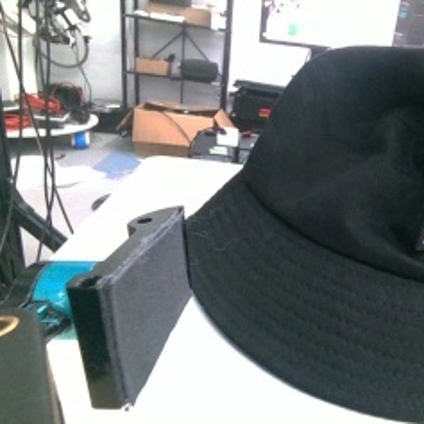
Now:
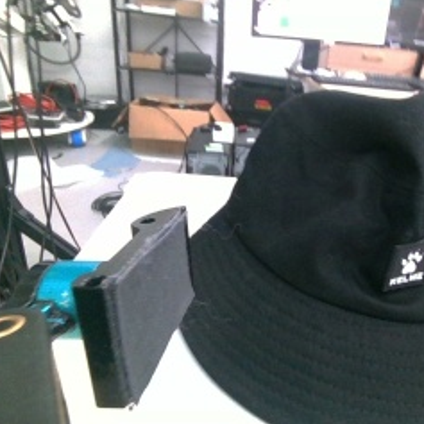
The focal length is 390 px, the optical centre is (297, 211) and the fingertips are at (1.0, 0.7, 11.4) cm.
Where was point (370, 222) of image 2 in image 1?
[403, 176]
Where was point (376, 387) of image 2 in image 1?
[410, 350]
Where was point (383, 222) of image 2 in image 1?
[416, 178]
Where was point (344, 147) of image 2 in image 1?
[373, 101]
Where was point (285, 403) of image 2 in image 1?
[310, 364]
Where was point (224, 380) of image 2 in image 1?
[242, 339]
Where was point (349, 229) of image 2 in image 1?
[380, 184]
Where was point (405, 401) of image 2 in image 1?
out of view
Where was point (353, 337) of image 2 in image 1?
[384, 297]
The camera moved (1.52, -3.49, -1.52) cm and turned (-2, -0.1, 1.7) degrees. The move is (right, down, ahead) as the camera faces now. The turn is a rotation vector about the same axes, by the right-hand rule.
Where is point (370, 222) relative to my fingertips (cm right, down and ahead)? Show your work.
In image 1: (403, 176)
Lens distortion: small
With the camera's turn undone = (403, 176) rotated by (2, 0.1, -1.7) degrees = (403, 159)
Shift in y = 159 - 222 = -63 px
Pixels from centre = 159 - 211 = -52 px
Depth = (focal length · move down - pixels from centre · move ahead) / shift = (390 · (-3.49) - (-52) · (-1.52)) / (-63) = (-1361.1 - 79.04) / (-63) = -1440.14 / (-63) = 22.9 cm
Right of the camera = (x - centre x) · depth / focal length = (370 - 297) · 22.9 / 390 = 4.3 cm
Down from the camera = (y - centre y) · depth / focal length = (222 - 211) · 22.9 / 390 = 0.6 cm
Offset = (right, down, depth) - fingertips = (4.3, 0.6, 22.9) - (1.0, 0.7, 11.4) = (3.3, -0.1, 11.5) cm
Between the fingers? no
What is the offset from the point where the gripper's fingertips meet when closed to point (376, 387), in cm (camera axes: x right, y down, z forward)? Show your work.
In image 1: (410, 350)
Lens distortion: small
With the camera's turn undone = (410, 350) rotated by (2, 0.1, -1.7) degrees = (413, 332)
Shift in y = 332 - 387 = -55 px
Pixels from centre = 332 - 211 = 121 px
Depth = (focal length · move down - pixels from centre · move ahead) / shift = (390 · (-3.49) - 121 · (-1.52)) / (-55) = (-1361.1 - (-183.92)) / (-55) = -1177.18 / (-55) = 21.4 cm
Right of the camera = (x - centre x) · depth / focal length = (376 - 297) · 21.4 / 390 = 4.3 cm
Down from the camera = (y - centre y) · depth / focal length = (387 - 211) · 21.4 / 390 = 9.7 cm
Offset = (right, down, depth) - fingertips = (4.3, 9.7, 21.4) - (1.0, 0.7, 11.4) = (3.3, 9.0, 10.0) cm
Between the fingers? no
